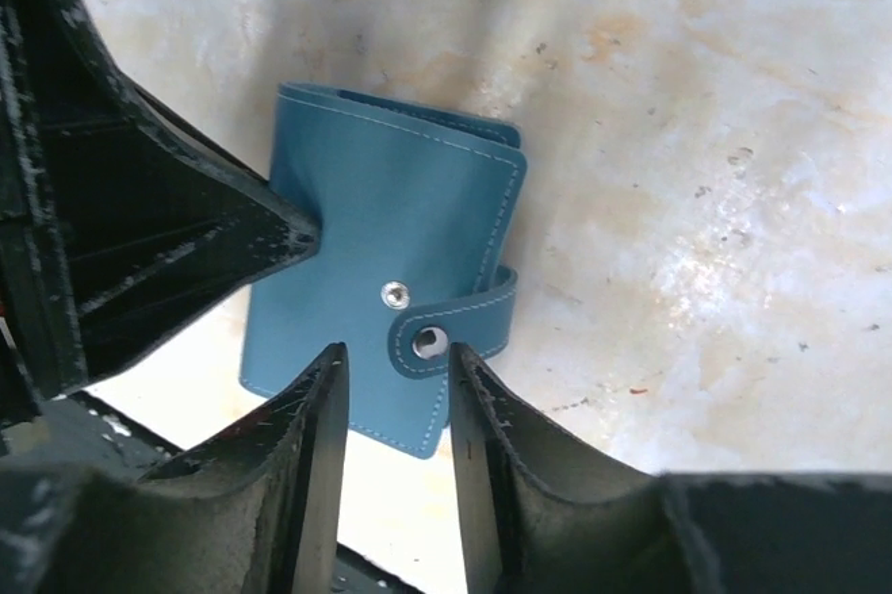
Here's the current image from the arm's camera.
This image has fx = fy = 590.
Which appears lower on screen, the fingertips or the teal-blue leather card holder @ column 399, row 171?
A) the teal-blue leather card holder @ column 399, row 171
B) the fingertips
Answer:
B) the fingertips
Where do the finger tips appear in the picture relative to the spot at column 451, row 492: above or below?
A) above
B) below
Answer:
A) above
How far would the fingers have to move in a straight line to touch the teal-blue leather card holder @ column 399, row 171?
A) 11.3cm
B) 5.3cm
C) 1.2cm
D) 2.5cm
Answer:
B) 5.3cm
